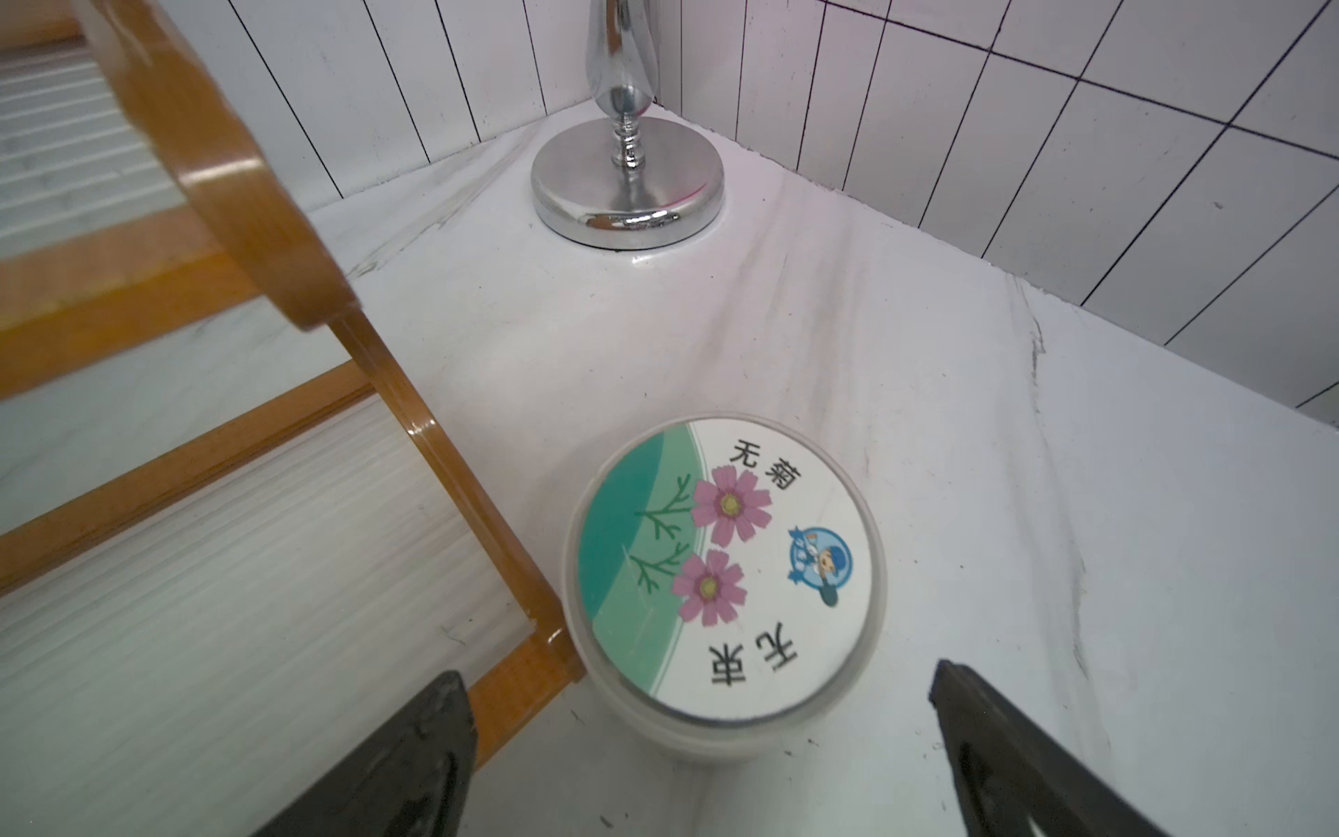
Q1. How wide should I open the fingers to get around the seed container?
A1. 78 mm

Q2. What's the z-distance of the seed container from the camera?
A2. 112 mm

